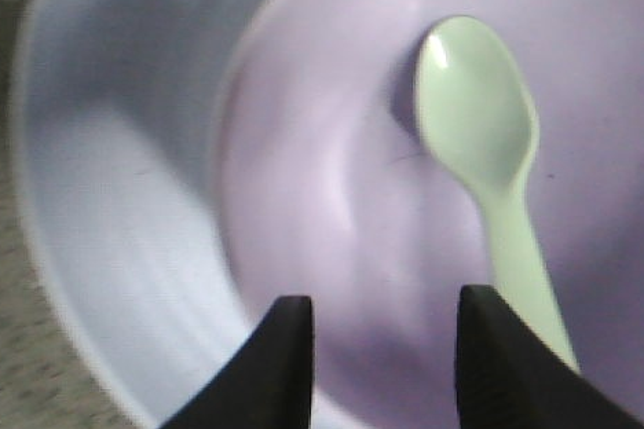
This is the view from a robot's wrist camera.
Q1. Still short of the small pale mint-green plastic spoon at (475, 107) after the jaws advance 2.2 inches straight ahead?
A1. Yes.

Q2. If the end effector should aim straight at the small pale mint-green plastic spoon at (475, 107), what in-plane move is needed, in inches?
A2. Right: 1.1 inches, then up: 0.6 inches.

